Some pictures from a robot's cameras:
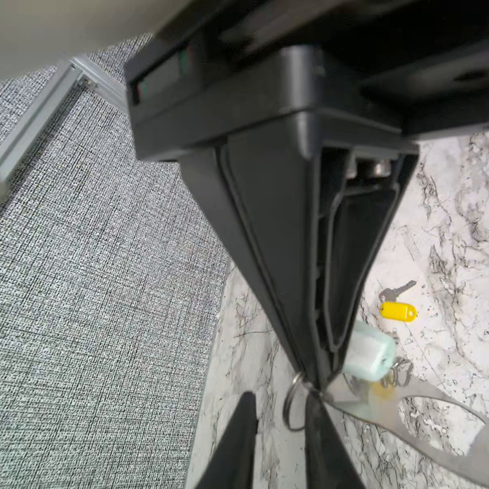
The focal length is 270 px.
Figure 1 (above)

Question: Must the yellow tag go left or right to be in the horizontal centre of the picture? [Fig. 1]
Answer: Left

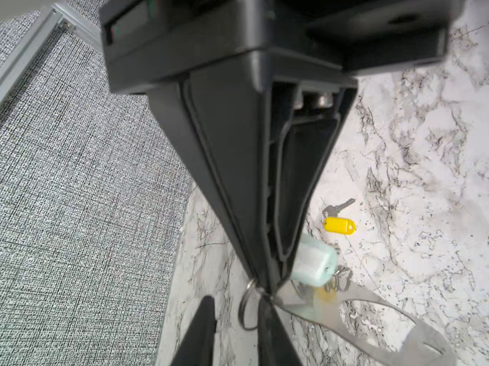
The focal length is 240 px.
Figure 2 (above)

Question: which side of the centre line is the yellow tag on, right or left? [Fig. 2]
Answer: Right

